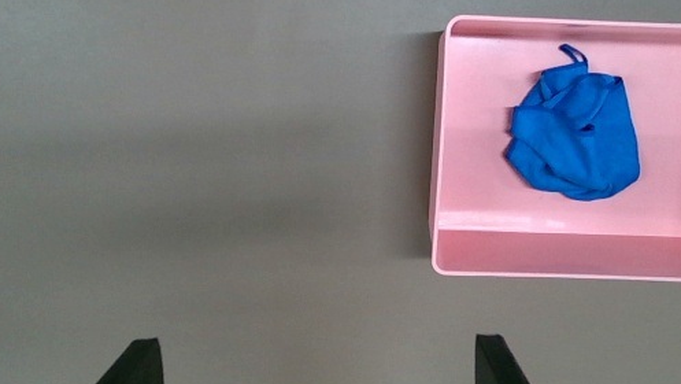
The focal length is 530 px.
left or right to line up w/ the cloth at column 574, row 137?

My answer: right.

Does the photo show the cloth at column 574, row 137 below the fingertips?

No.

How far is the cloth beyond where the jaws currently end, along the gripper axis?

37.6 centimetres ahead.

